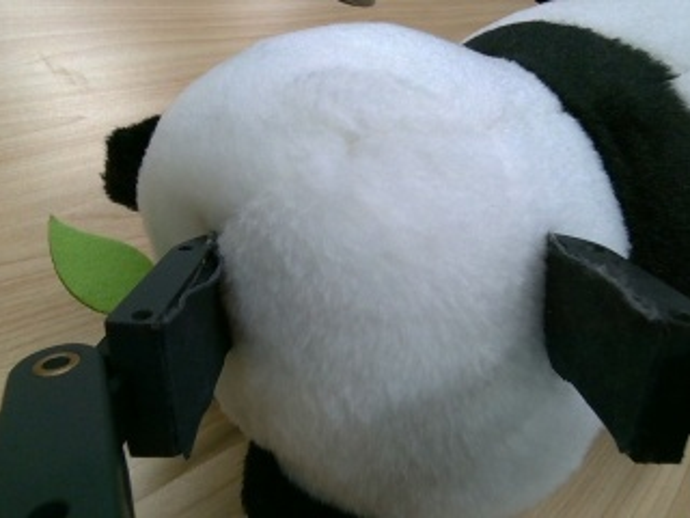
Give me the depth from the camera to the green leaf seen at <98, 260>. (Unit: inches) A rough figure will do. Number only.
7
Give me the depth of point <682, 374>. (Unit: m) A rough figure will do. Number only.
0.06
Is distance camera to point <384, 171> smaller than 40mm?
no
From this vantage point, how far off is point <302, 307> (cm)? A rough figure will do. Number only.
8
